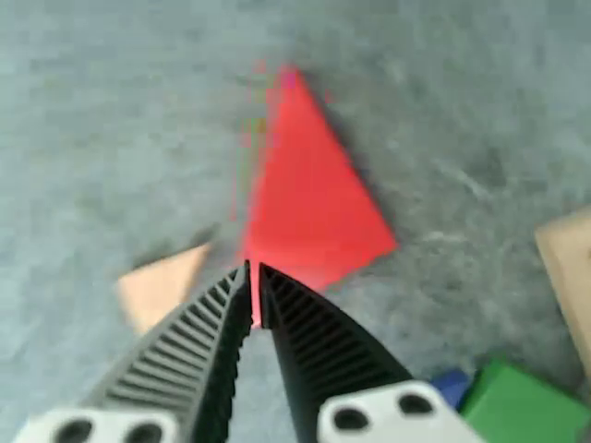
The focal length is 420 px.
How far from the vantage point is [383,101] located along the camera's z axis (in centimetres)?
14.3

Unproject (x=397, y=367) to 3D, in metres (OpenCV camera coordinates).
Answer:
(0.021, 0.029, 0.085)

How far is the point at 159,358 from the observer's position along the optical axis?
8.7 cm

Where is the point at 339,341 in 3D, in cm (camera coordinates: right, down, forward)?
(1.0, 2.6, 9.2)

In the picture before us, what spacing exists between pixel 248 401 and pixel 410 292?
74mm

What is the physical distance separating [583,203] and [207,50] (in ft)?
0.46

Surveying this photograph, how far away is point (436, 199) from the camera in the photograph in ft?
0.47

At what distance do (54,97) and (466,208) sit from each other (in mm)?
156

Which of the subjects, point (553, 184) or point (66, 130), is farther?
point (66, 130)

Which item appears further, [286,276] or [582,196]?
[582,196]

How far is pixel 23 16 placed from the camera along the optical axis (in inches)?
6.19

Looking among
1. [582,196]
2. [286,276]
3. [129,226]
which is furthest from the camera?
[129,226]

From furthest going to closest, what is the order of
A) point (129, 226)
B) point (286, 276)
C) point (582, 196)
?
1. point (129, 226)
2. point (582, 196)
3. point (286, 276)

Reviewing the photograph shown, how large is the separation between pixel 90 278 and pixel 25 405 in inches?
2.54

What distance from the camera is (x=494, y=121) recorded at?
0.457ft

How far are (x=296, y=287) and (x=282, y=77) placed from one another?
0.254 ft

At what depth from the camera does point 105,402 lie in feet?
0.25

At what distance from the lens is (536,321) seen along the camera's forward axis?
14.3 cm

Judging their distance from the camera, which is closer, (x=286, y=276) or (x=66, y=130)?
(x=286, y=276)

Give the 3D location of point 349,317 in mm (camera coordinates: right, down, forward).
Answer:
(13, 22, 100)

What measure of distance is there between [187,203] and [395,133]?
0.08m

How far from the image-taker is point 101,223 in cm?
16.0

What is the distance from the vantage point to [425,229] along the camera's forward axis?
0.475 feet
